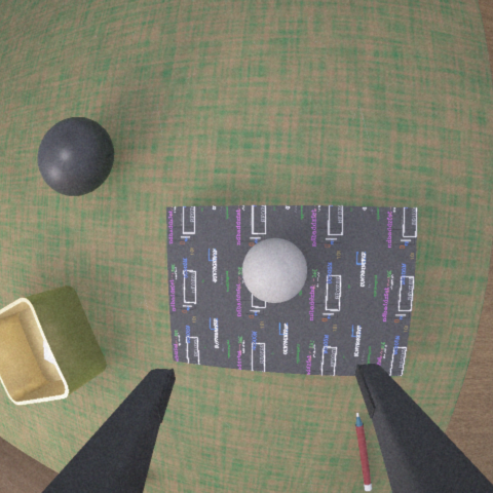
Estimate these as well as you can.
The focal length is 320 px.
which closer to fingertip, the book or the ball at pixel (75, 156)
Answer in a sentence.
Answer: I'd say the book.
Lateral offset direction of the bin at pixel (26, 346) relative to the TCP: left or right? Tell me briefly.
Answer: Left, judging by the image.
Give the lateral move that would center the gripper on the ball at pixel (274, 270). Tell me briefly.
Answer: For the ball at pixel (274, 270): 0.6 centimetres right.
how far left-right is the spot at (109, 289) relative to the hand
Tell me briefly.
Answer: Probably 13.9 centimetres left.
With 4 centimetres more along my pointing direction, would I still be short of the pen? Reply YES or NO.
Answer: YES.
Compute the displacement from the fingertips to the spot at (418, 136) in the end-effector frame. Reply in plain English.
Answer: 11.8 centimetres right, 8.1 centimetres up and 15.0 centimetres forward from the fingertips.
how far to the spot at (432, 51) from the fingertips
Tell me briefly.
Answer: roughly 26.5 centimetres
